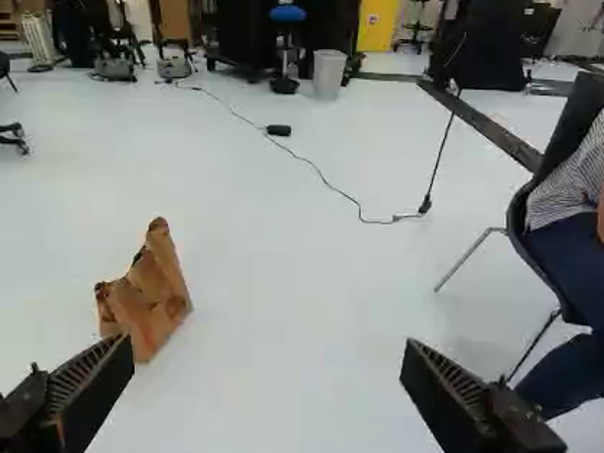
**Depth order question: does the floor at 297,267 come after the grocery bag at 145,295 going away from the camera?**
yes

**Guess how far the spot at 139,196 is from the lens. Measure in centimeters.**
approx. 194.7 cm

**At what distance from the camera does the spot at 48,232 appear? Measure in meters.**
approx. 1.605 m

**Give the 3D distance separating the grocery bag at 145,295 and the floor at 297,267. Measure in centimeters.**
approx. 69.9 cm

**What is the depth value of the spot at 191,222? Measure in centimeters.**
approx. 178.3 cm

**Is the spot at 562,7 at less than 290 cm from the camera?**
no

